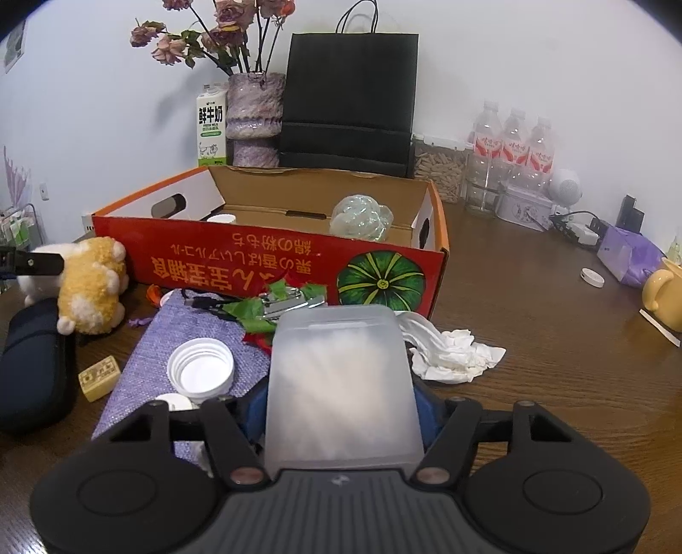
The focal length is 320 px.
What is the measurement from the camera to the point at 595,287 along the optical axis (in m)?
0.336

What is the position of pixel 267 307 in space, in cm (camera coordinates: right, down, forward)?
(-4.5, 0.0, 18.7)

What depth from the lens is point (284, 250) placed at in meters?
0.210

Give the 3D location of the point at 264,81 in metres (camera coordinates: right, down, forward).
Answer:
(-0.151, -0.443, 0.493)

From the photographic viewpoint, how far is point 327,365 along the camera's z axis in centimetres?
12.3

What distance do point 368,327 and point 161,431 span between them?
9.2 centimetres

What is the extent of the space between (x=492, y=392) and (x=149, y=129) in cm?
103.5

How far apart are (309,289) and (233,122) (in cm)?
54.9

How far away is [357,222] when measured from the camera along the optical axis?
1.068ft

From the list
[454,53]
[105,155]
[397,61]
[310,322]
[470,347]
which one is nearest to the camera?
[310,322]

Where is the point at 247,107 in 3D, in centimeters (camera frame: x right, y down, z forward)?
(-18.9, -40.1, 52.2)

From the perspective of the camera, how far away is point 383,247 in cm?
19.4

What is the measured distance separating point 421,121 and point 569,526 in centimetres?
70.7

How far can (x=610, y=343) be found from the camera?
9.34 inches

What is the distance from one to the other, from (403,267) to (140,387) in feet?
0.600

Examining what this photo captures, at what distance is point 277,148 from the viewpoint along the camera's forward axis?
61.7cm

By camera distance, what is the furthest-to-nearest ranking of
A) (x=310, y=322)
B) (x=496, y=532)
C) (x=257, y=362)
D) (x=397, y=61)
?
(x=397, y=61) → (x=257, y=362) → (x=310, y=322) → (x=496, y=532)

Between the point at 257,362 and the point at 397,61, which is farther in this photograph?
the point at 397,61

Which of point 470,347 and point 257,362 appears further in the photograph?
point 470,347

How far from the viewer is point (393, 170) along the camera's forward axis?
545mm

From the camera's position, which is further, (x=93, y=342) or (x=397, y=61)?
(x=397, y=61)

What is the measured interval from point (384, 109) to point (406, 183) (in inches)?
8.98

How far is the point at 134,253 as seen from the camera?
24.2 cm
